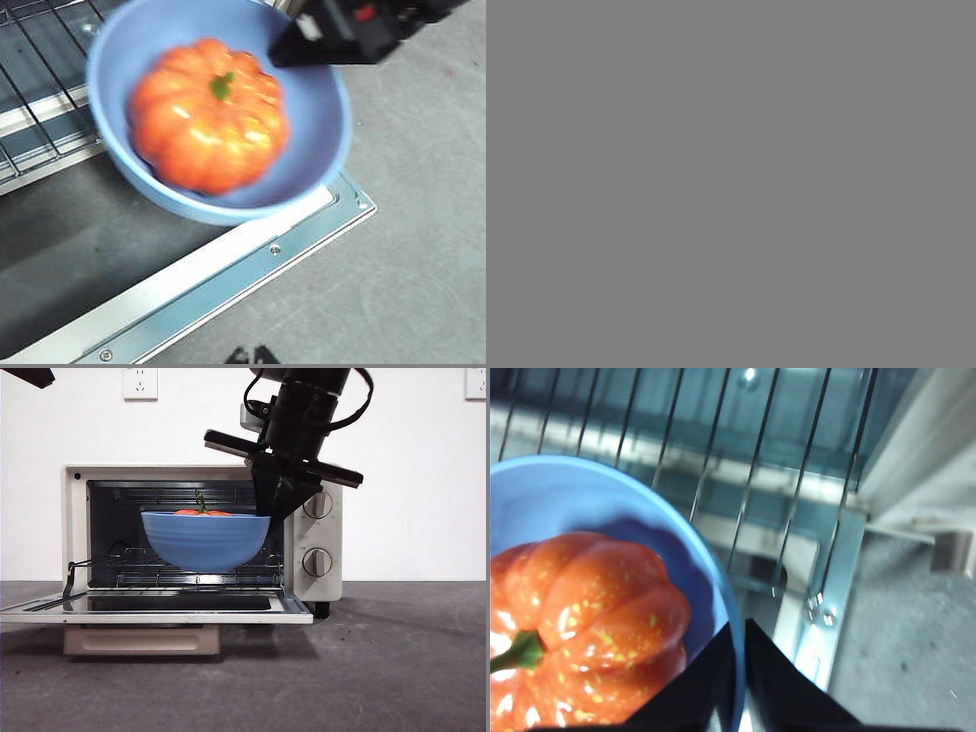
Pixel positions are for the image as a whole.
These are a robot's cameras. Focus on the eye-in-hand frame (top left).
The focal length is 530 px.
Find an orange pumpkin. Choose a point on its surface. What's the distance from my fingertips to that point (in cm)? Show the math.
Where the fingertips would meet: pixel (256, 363), depth ≈ 12.3 cm
Orange pumpkin: pixel (207, 113), depth ≈ 28.5 cm
Ahead = object depth − fingertip depth = 28.5 − 12.3 = 16.2 cm
Right of the fingertips ≈ -2.5 cm
Down from the fingertips ≈ -9.6 cm
Distance = √(ahead² + right² + down²) = √(16.2² + (-2.5)² + (-9.6)²) = 19.0 cm
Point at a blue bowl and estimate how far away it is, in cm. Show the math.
Position in the image: (149, 37)
Edges: (121, 6), (300, 198)
Apparent size = √((300 − 121)² + (198 − 6)²) = 262 px
True size ≈ 13.9 cm
Distance from the camera = focal length × true size / apparent size = 530 × 13.9 / 262 = 28.1 cm
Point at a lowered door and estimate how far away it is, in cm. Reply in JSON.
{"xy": [161, 306], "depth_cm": 30.9}
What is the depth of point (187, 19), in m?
0.318
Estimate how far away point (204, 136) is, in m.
0.278
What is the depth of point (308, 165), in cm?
31.5
